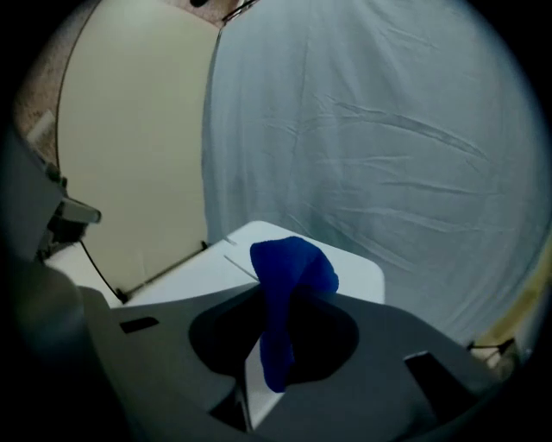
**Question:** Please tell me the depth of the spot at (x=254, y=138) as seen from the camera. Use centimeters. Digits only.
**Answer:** 47.9

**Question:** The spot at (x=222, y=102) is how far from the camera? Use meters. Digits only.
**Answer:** 0.526

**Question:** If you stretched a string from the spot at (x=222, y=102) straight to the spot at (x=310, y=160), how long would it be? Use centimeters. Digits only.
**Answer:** 60.6

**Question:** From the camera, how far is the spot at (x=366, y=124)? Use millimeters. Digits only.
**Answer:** 249

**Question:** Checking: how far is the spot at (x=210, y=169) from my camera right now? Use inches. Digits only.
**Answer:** 30.5

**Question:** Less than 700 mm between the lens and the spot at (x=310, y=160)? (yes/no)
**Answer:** Yes.

